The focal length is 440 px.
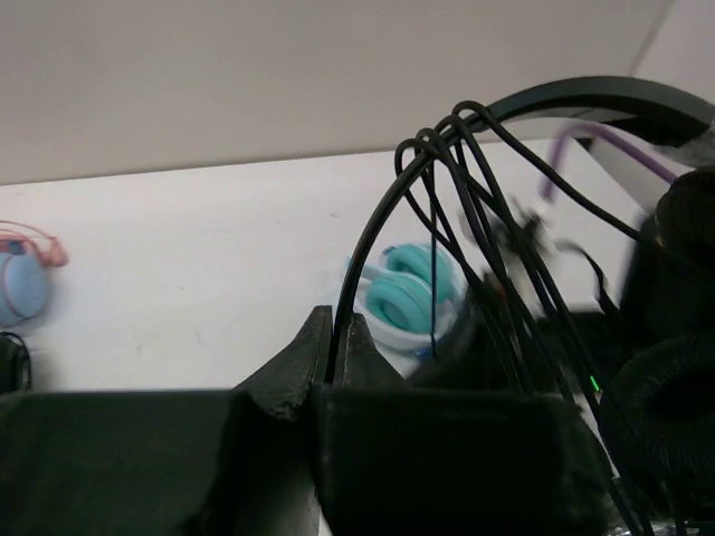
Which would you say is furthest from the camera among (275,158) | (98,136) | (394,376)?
(275,158)

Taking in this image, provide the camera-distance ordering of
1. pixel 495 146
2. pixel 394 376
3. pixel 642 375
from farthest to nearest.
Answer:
pixel 495 146 → pixel 642 375 → pixel 394 376

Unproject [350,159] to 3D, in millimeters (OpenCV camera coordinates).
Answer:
(-12, -193, 750)

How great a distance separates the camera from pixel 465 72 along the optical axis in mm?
691

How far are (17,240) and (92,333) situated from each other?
15.5cm

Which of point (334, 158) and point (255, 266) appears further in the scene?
point (334, 158)

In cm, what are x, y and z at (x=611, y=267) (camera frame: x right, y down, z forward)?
(37.4, -0.7, 64.0)

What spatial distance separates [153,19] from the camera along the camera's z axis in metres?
0.523

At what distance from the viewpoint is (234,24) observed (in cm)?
54.9

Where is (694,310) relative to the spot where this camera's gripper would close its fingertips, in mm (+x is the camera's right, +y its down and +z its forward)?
(170, 2, 62)

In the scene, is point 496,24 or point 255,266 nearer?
point 255,266

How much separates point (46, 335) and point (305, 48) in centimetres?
48.2

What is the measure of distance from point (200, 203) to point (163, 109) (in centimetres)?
13.8

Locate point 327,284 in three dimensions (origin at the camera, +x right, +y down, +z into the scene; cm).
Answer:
(-3.9, 1.6, 57.4)

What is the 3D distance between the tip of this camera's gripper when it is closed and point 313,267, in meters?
0.444

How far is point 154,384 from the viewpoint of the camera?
0.465m

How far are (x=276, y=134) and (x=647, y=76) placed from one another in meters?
0.640

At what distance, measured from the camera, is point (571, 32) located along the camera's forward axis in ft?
2.238

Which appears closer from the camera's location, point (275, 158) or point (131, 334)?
point (131, 334)

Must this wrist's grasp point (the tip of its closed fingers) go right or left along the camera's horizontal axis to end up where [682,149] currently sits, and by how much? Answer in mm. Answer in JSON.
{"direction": "right", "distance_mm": 102}

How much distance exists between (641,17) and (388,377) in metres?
0.864

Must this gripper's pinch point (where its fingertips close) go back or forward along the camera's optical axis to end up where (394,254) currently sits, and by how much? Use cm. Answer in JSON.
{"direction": "forward", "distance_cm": 39.0}

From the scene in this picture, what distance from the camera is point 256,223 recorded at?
2.074 ft

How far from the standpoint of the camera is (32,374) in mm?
458

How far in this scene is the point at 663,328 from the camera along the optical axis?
22.5 cm

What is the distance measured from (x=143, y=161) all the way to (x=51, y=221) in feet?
0.503

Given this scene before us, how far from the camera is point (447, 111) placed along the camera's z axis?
2.433 feet
